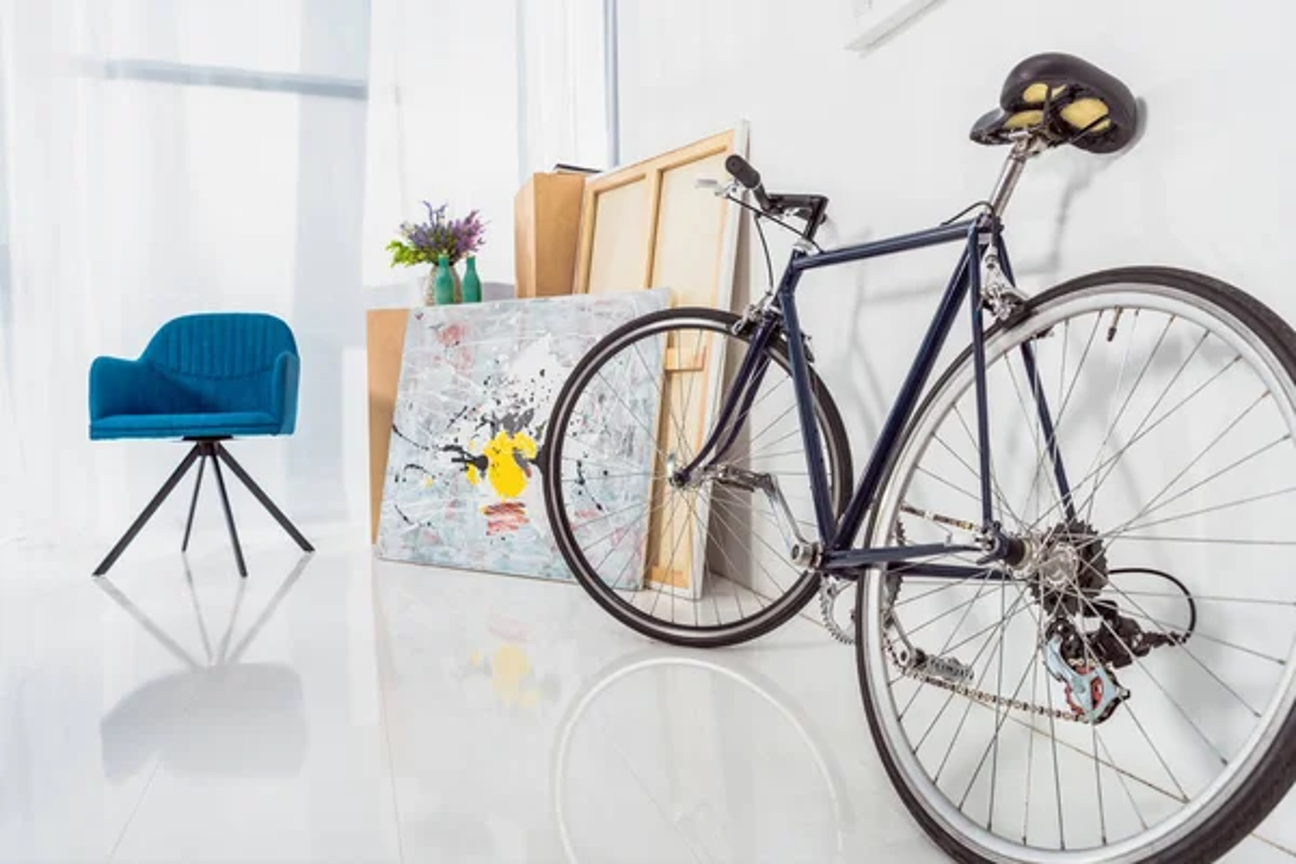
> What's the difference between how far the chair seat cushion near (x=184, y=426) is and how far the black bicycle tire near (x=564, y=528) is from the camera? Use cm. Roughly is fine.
about 53 centimeters
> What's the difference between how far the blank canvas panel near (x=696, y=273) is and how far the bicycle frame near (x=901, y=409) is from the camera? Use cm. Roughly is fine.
about 96 centimeters
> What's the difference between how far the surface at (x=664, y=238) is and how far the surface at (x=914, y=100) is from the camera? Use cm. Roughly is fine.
about 79 centimeters
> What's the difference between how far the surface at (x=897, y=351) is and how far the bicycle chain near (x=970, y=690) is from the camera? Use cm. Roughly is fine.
about 46 centimeters
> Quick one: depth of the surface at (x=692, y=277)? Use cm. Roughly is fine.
about 285 centimeters
